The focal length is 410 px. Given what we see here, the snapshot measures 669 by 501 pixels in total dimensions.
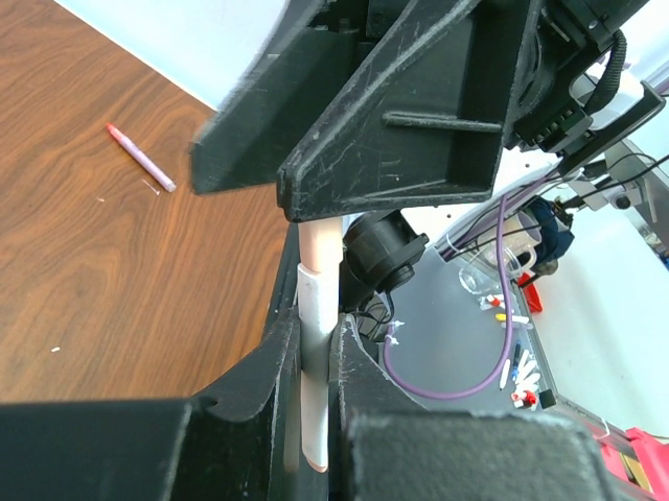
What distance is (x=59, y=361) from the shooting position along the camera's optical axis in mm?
305

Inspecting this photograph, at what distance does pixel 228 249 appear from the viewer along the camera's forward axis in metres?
0.481

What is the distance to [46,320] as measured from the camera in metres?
0.314

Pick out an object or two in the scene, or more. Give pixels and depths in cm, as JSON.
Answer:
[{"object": "pink-lilac pen", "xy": [141, 159], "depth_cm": 46.5}]

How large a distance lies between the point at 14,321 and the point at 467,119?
34.5 centimetres

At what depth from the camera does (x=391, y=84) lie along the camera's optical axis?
0.103 metres

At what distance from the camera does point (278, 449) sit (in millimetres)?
84

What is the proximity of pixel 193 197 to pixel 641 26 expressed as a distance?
66.1 centimetres

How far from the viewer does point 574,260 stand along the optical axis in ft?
8.532

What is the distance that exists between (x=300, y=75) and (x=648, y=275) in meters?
2.685

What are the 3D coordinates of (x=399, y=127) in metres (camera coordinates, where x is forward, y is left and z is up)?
(0.111, -0.016, 0.034)

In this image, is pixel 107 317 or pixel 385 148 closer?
pixel 385 148

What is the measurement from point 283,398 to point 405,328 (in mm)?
528

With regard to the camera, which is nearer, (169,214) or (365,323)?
(169,214)

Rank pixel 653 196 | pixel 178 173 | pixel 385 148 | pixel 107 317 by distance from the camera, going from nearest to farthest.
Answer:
pixel 385 148 → pixel 107 317 → pixel 178 173 → pixel 653 196

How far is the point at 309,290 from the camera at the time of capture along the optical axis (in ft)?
0.392

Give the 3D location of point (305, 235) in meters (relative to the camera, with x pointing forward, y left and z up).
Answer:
(0.111, 0.010, 0.005)

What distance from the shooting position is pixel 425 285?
0.717m
